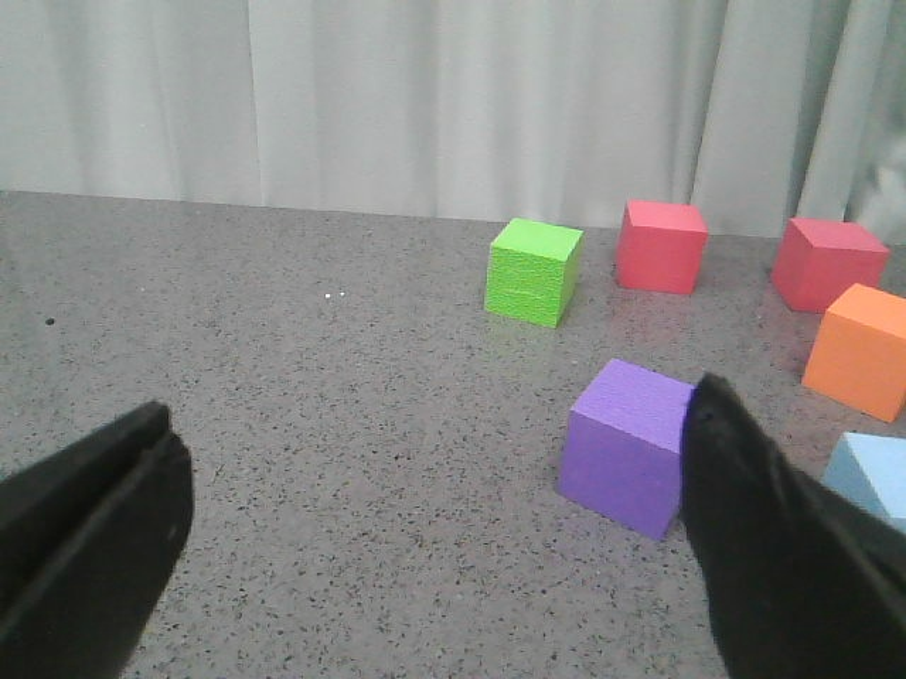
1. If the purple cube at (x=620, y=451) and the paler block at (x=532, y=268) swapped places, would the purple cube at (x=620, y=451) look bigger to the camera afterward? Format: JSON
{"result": "no"}
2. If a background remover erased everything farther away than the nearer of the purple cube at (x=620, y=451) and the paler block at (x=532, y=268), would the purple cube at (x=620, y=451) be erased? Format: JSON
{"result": "no"}
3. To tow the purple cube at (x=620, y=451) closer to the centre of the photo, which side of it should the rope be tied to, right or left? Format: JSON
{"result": "left"}
